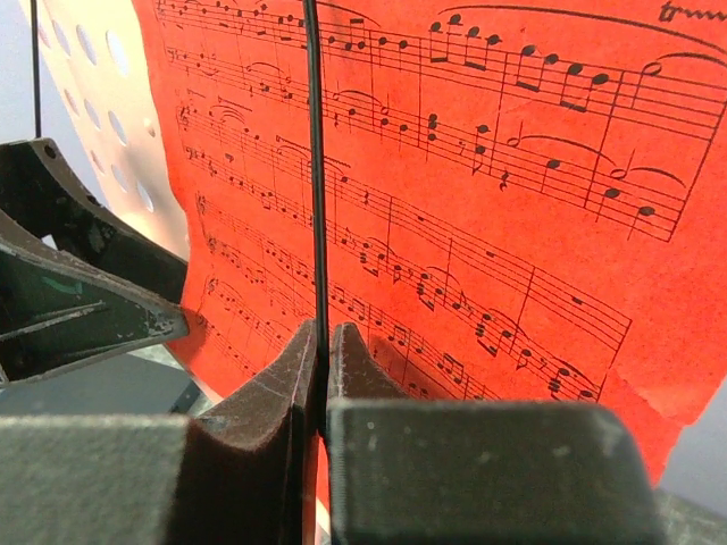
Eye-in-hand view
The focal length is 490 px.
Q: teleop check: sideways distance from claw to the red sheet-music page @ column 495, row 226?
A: It's 1.5 in right.
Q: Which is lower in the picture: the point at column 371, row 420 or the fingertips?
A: In the picture, the point at column 371, row 420 appears lower than the fingertips.
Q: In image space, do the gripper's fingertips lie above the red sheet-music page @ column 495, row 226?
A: No.
